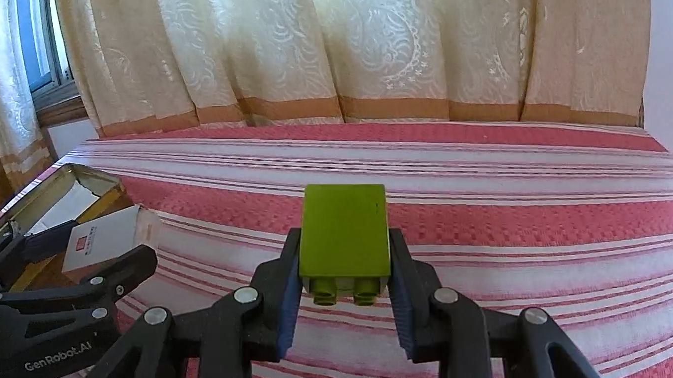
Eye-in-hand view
<question>Need depth of the green toy brick from the camera. Roughly is fine.</question>
<answer>Roughly 4 inches.</answer>
<question>Would the green toy brick go between two walls 1.9 inches apart? Return a boolean.</question>
<answer>True</answer>
<question>How far off is the white box from whoever took this picture? Roughly is fine.</question>
<answer>Roughly 5 inches.</answer>
